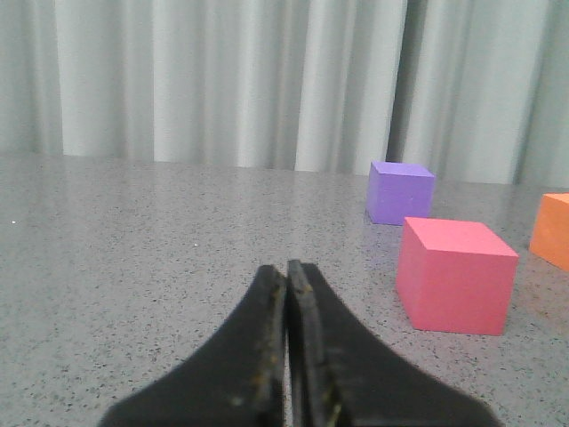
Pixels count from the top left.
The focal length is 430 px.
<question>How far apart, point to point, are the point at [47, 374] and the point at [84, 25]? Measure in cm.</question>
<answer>57.3 cm</answer>
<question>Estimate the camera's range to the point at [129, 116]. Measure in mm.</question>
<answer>728 mm</answer>
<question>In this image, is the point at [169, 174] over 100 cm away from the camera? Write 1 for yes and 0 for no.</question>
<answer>0</answer>
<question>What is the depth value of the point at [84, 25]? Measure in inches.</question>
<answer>25.9 in</answer>
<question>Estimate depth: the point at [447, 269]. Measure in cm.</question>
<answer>28.5 cm</answer>
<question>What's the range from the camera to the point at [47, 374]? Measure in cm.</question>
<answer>23.6 cm</answer>
